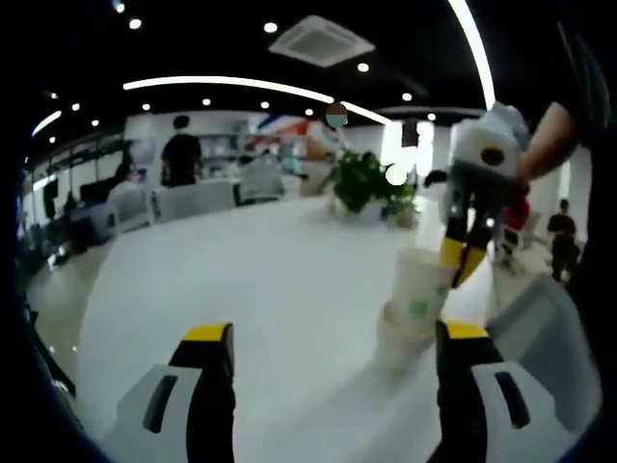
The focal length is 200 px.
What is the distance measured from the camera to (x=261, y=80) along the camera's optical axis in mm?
2988

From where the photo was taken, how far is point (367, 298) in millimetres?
400

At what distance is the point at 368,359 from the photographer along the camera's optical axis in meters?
0.257

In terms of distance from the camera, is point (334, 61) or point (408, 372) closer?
point (408, 372)

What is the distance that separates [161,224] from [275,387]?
3.334 ft

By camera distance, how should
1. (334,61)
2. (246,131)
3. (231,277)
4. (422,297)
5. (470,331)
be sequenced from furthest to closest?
(246,131) > (334,61) > (231,277) > (422,297) > (470,331)

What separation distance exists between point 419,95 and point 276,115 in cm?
366.8

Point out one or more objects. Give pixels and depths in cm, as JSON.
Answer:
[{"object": "white table", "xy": [260, 289], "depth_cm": 40.6}, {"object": "white paper cup", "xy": [421, 289], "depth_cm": 17.0}, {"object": "potted plant", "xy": [364, 185], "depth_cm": 79.2}]

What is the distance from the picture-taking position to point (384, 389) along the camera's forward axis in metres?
0.206

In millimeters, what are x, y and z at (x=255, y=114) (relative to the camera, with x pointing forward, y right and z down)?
(4329, -1899, -3141)

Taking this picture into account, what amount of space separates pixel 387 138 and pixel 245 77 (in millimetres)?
4074

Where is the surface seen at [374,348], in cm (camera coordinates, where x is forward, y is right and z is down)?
(27.7, 6.8, 17.1)

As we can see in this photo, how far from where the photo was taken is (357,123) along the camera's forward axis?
18.525 feet

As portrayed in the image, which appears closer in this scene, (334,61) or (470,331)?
(470,331)

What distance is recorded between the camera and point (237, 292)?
38.7cm

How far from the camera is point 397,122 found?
16.203 ft

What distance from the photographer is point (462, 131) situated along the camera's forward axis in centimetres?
15.5

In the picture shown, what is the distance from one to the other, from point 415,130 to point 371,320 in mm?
2249
